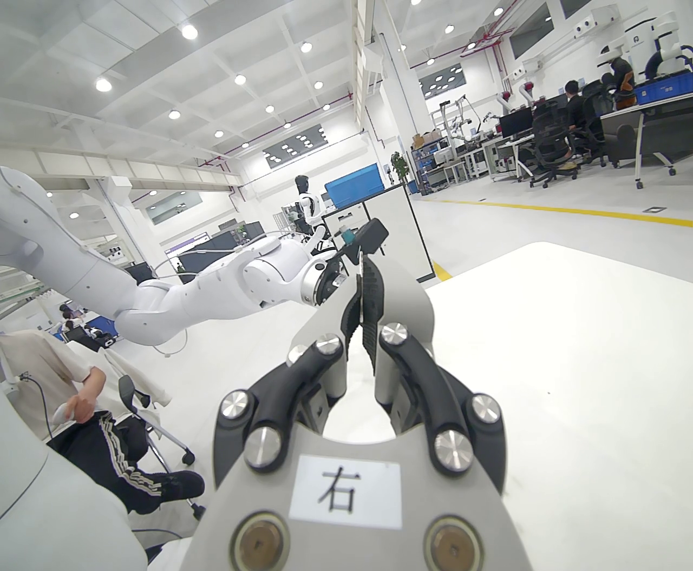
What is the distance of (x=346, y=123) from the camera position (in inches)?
244.89

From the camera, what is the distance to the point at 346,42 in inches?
183.85

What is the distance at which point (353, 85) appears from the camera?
5.868 metres

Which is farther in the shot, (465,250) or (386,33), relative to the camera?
(386,33)

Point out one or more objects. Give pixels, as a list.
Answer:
- key (359, 265)

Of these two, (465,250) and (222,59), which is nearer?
(465,250)

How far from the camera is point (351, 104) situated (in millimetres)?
6161

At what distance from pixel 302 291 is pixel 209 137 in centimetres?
681.6

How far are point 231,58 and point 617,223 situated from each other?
5.280m

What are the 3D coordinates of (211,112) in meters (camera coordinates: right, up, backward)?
(-2.711, 3.072, -4.871)

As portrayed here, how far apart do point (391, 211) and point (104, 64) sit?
412.6cm

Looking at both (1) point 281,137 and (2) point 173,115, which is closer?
(2) point 173,115

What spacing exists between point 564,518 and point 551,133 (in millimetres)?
4459

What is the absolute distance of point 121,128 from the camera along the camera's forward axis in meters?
4.035

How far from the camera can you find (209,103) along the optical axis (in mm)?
4569

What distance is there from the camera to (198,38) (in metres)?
3.174

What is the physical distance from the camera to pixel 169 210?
19.246 ft

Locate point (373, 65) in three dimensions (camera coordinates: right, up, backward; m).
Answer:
(0.428, 3.699, -4.560)
